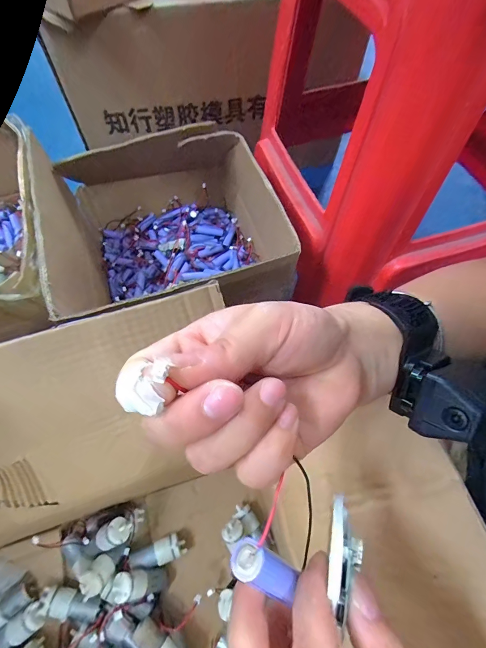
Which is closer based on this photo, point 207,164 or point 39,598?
point 39,598

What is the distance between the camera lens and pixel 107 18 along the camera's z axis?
46.8cm

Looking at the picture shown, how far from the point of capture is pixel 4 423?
25.5 cm

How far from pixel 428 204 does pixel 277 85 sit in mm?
272

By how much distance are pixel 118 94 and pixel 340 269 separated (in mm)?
495

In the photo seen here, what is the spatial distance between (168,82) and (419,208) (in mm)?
487

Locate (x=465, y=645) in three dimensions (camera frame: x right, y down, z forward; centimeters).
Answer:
(12.8, 18.5, 18.7)

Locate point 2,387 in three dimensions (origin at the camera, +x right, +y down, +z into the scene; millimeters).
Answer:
(-182, 48, 246)

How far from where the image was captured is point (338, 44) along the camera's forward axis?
46.9 centimetres

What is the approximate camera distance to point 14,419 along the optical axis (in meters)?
0.255

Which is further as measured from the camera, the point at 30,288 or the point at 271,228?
the point at 271,228

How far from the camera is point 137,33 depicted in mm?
494

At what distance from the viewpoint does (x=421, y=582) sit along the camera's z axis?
0.681 feet

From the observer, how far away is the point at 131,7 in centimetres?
47.0

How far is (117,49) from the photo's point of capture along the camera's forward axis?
507 millimetres

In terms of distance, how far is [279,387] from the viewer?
4.80 inches

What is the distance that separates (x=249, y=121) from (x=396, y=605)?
0.735 m

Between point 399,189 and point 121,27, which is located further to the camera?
point 121,27

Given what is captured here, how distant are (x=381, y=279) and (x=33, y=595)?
22.50 inches

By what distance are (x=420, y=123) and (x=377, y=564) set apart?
369mm

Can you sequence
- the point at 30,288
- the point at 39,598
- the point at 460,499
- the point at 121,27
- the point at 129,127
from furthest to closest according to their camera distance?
1. the point at 129,127
2. the point at 121,27
3. the point at 39,598
4. the point at 30,288
5. the point at 460,499

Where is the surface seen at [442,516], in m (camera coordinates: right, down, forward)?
(0.128, 0.123, 0.208)

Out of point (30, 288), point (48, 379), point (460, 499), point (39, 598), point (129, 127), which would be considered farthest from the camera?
point (129, 127)
